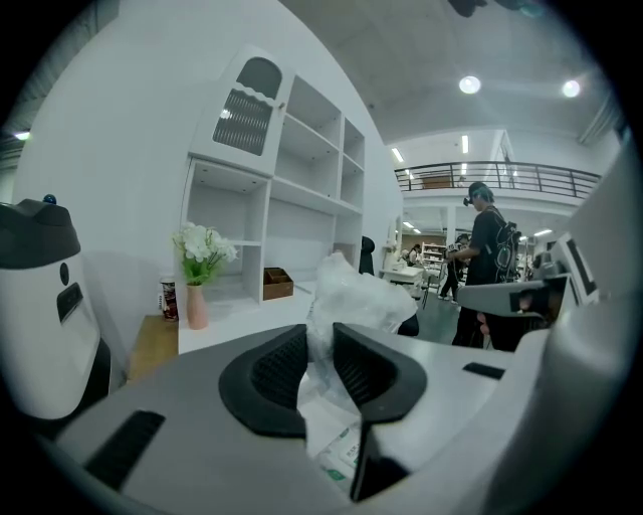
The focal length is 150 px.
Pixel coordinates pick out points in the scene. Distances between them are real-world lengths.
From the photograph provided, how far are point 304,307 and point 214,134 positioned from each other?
690mm

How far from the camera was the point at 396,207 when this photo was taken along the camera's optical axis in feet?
7.204

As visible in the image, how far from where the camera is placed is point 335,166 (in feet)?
2.558

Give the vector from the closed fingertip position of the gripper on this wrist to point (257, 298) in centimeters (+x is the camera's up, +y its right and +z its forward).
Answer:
(-11.4, -24.7, 43.9)

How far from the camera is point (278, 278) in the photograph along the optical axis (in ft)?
2.308

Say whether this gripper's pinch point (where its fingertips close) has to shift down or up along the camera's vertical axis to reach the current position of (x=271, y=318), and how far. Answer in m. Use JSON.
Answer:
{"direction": "down", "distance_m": 0.160}

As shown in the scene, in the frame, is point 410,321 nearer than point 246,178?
No

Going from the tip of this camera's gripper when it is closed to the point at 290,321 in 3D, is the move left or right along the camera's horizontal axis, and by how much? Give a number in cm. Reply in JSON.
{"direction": "left", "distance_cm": 10.3}

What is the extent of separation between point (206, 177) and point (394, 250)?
2081 mm

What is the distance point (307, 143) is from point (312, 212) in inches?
16.76

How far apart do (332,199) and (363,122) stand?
1388 mm

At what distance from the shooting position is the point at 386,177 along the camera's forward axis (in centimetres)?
182.1

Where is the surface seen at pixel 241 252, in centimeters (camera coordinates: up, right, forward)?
(0.9, -37.8, 68.5)

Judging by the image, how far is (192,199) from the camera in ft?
1.625

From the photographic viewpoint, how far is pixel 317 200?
768mm

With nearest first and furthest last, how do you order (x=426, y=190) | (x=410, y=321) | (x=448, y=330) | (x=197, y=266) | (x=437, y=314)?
(x=197, y=266), (x=410, y=321), (x=448, y=330), (x=437, y=314), (x=426, y=190)

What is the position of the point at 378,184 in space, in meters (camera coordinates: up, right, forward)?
(0.841, 0.698, 1.648)

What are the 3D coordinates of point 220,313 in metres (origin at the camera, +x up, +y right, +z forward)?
(-0.196, -0.333, 0.437)

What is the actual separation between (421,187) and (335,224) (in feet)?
14.650

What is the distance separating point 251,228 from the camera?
0.585 meters

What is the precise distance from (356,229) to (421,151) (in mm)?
5082

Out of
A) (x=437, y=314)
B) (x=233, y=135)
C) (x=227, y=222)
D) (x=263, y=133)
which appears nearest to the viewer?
(x=233, y=135)

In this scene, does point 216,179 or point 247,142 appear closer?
point 247,142

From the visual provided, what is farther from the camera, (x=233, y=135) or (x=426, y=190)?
(x=426, y=190)

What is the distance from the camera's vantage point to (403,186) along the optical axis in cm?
411.6

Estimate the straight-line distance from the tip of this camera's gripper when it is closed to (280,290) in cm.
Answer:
59.3

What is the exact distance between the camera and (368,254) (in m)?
1.486
